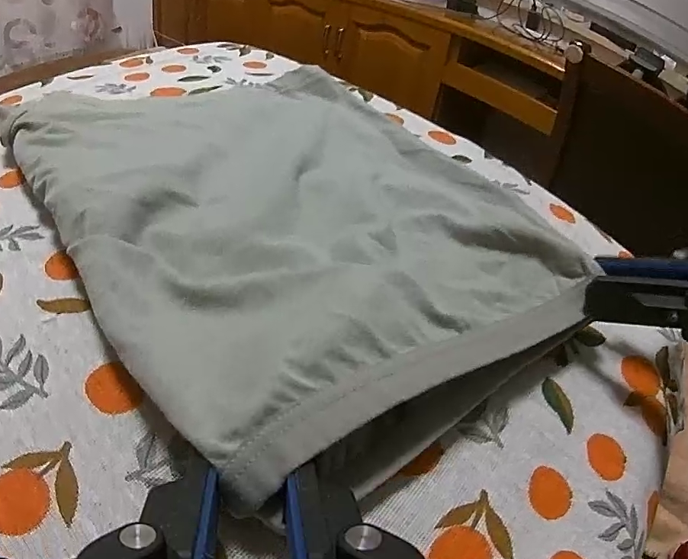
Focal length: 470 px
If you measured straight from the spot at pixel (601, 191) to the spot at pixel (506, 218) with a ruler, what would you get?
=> Roughly 0.650 m in a straight line.
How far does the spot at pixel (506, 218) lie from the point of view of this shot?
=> Around 0.219 m.
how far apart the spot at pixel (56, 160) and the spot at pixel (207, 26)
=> roughly 1.859 m
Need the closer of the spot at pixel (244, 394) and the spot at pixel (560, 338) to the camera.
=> I'd say the spot at pixel (244, 394).
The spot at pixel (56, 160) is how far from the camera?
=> It's roughly 0.192 m from the lens.
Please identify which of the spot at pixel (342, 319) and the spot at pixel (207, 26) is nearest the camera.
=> The spot at pixel (342, 319) is closer to the camera.
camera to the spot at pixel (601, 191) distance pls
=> It's roughly 0.731 m from the lens.
